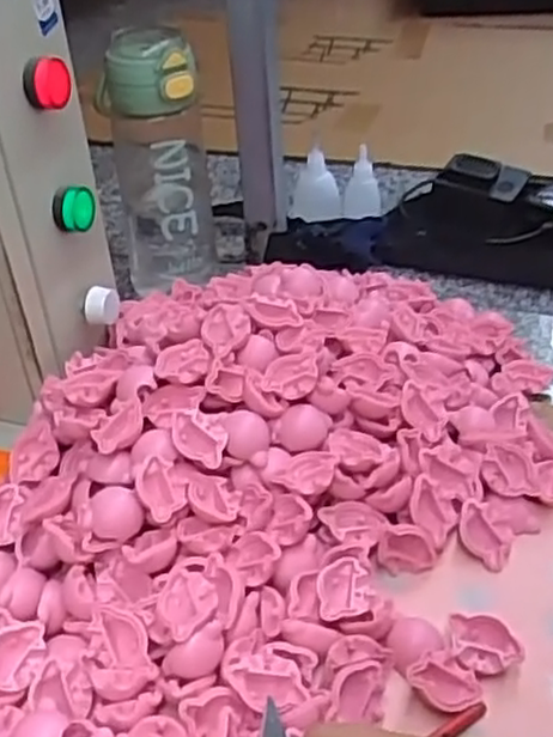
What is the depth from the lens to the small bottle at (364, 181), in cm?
78.0
